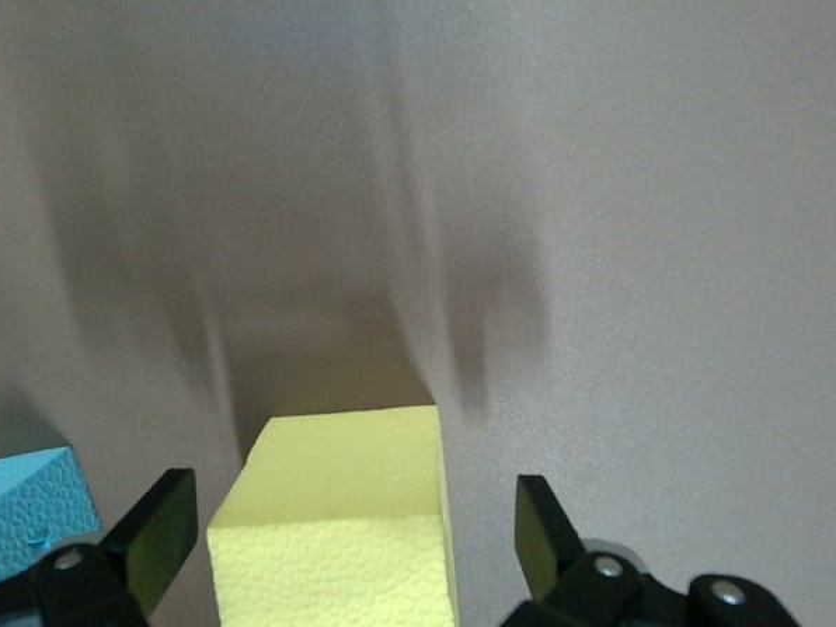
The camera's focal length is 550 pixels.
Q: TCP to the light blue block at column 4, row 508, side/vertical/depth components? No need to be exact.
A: left by 0.11 meters, down by 0.00 meters, forward by 0.00 meters
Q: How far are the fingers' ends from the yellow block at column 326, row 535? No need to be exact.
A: 0.04 meters
